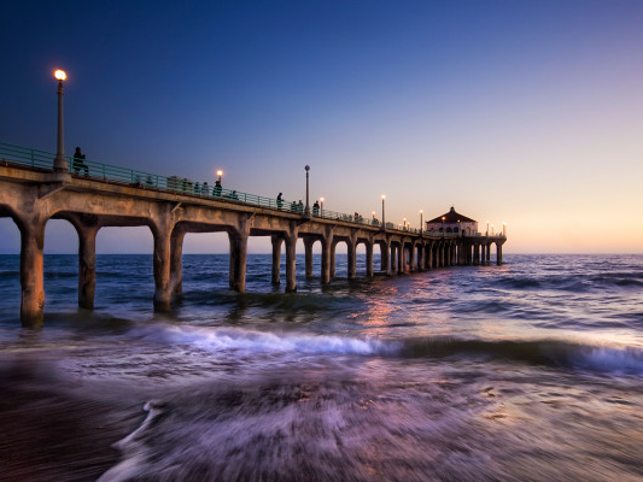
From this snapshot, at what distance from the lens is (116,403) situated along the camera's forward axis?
749 cm

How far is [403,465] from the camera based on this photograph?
17.9 ft

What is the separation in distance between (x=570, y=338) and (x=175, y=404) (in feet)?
50.0

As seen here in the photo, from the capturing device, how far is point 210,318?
2071 cm

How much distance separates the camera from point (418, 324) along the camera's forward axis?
63.0 feet

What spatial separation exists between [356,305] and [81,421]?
21.5 meters

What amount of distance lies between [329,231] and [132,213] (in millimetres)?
23394

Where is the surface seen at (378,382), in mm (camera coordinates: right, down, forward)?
(1399, 3532, 9694)

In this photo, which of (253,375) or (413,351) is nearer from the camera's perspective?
(253,375)

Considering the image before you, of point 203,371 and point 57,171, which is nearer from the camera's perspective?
point 203,371

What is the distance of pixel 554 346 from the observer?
1435 centimetres

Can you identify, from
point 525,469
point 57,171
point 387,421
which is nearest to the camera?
point 525,469

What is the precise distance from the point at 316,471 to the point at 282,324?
1402cm

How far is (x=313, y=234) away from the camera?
1591 inches

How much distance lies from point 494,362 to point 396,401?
578 centimetres

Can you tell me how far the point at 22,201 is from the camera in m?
13.8

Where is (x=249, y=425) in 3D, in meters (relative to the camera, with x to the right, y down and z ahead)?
(-1.26, 3.21, 6.65)

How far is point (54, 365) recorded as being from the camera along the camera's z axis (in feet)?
33.4

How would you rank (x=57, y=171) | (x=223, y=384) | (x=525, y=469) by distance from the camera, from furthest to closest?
(x=57, y=171), (x=223, y=384), (x=525, y=469)

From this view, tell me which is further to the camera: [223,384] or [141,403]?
[223,384]

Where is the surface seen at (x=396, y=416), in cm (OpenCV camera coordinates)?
(139, 328, 729)

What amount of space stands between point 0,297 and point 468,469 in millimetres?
41593

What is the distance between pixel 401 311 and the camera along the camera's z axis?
79.4ft
